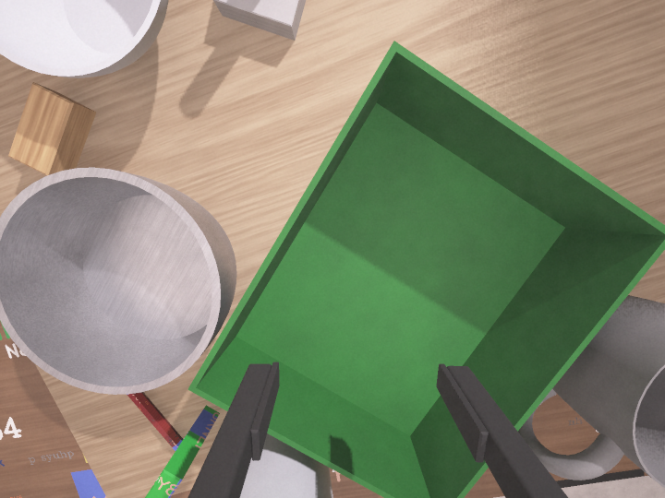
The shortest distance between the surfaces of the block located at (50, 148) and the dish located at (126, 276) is 2.2 cm.
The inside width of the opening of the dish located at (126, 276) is 11.1 cm.
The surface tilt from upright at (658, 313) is 1 deg.
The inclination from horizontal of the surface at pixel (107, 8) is 0 deg.
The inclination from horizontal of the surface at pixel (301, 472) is 82 deg.
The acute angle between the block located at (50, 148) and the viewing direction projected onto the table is 23 deg.
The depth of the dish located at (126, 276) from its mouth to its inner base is 4.2 cm.
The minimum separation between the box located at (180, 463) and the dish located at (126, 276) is 4.5 cm.
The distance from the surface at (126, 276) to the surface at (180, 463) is 11.9 cm.
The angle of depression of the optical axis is 82 deg.
